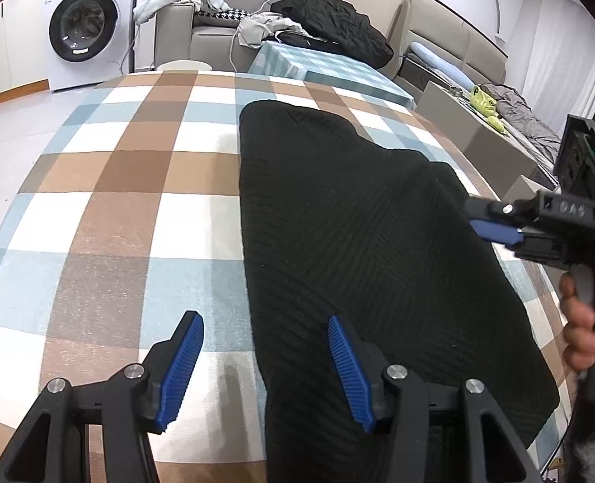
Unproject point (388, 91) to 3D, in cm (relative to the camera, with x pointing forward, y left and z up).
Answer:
(119.8, -47.6, 75.2)

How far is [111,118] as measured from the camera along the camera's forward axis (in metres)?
0.294

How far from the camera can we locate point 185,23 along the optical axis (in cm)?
119.3

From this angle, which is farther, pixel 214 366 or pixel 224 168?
pixel 224 168

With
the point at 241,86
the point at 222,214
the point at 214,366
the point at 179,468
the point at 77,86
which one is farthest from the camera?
the point at 77,86

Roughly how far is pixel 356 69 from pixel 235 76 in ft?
3.926

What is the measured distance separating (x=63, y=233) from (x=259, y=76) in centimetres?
49.6

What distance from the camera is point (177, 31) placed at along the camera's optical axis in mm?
1206

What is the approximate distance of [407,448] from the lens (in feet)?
0.153

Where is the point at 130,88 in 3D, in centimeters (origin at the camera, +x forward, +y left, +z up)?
(36.9, 28.7, 27.8)

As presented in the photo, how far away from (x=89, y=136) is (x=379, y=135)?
18.13 inches

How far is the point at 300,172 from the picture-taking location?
0.829 feet

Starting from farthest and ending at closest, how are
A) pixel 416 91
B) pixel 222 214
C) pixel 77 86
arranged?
1. pixel 416 91
2. pixel 77 86
3. pixel 222 214

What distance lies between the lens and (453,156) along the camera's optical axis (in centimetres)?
54.0

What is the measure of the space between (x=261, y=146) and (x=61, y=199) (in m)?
0.211

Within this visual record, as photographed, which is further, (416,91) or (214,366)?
(416,91)

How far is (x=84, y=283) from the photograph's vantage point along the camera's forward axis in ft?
0.506

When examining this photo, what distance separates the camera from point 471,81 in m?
2.230

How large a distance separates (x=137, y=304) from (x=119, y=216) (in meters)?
0.088

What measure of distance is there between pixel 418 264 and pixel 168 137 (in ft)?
1.004

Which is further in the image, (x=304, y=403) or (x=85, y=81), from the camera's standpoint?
(x=85, y=81)

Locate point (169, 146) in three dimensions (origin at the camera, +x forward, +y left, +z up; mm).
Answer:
(278, 144, 110)

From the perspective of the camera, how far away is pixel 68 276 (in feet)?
0.499
